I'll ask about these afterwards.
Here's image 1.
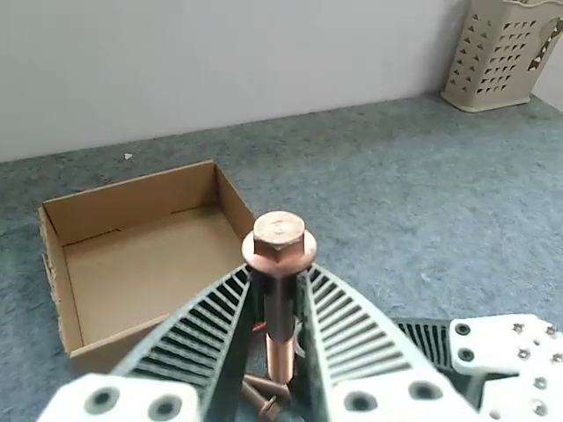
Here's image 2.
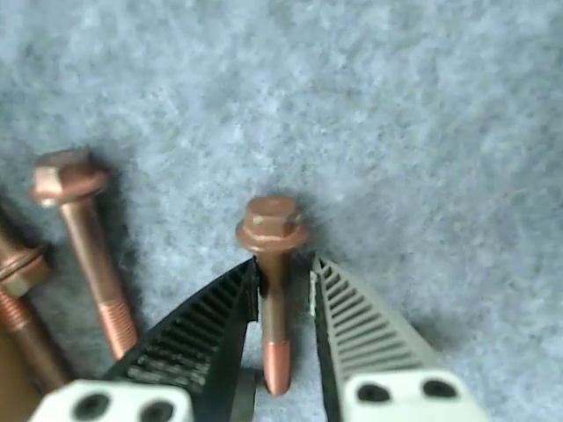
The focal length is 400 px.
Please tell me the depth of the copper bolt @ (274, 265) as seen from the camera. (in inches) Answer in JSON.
{"answer_in": 4.5}
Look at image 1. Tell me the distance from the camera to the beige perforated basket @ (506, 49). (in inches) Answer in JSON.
{"answer_in": 24.0}
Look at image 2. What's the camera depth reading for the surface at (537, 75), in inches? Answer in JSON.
{"answer_in": 4.0}
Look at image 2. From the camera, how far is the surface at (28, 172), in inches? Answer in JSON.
{"answer_in": 4.6}
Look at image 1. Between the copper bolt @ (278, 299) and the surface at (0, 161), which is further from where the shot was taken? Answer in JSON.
{"answer": "surface at (0, 161)"}
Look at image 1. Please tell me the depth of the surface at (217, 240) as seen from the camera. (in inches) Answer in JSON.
{"answer_in": 14.7}
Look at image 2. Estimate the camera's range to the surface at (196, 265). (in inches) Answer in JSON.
{"answer_in": 5.1}
